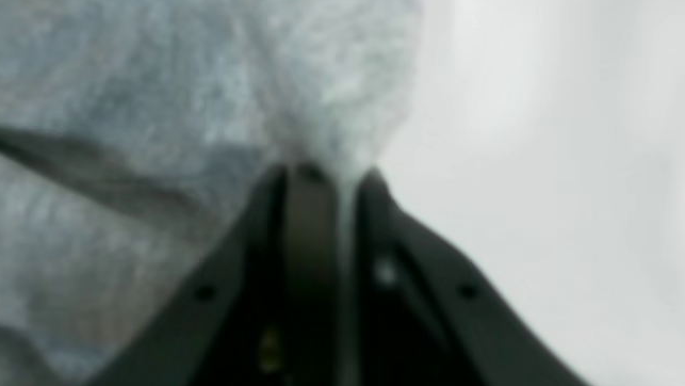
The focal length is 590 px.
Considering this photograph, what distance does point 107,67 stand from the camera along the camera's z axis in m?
0.131

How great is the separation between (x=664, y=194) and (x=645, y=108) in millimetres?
23

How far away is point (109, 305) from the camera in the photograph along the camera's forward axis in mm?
120

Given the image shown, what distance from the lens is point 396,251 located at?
0.310ft

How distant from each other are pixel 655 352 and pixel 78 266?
14.1cm

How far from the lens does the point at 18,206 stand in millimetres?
123

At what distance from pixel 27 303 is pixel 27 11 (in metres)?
0.066

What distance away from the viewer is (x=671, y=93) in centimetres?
15.6

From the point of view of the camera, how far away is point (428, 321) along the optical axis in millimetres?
81

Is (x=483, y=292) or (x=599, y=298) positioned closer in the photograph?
(x=483, y=292)

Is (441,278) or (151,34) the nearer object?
(441,278)

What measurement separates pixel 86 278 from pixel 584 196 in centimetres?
12.3

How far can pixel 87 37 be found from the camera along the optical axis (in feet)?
0.436

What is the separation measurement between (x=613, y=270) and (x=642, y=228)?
0.043 ft

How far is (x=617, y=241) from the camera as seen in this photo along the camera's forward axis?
0.500ft

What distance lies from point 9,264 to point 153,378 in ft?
0.242

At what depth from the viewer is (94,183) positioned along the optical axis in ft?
0.426

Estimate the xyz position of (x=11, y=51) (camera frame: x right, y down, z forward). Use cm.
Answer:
(-7.5, -3.2, 13.5)

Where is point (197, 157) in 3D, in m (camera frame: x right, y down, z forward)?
(-0.031, -0.007, 0.126)

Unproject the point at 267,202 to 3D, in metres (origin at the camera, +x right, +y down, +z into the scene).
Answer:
(-0.013, 0.002, 0.103)

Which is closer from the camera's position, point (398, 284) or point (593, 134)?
point (398, 284)
